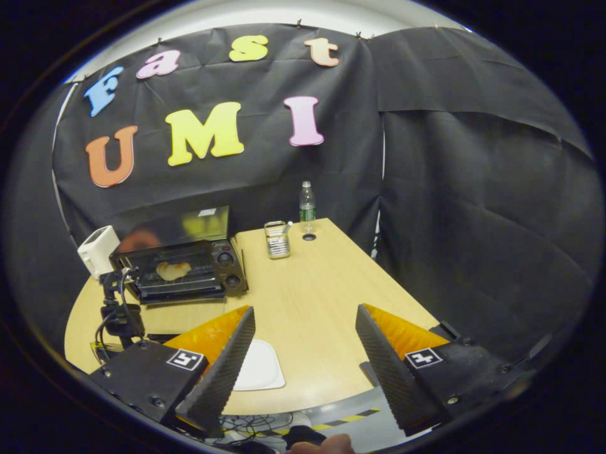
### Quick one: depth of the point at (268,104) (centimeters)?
The point at (268,104) sits about 77.7 centimeters away.

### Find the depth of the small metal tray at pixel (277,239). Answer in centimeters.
That's 65.1 centimeters.

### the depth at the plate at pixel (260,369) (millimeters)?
278 millimeters, roughly.

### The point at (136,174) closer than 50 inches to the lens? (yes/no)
Yes

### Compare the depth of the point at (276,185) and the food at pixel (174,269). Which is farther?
The point at (276,185) is further away.

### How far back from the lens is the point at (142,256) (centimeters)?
Around 37.2 centimeters.

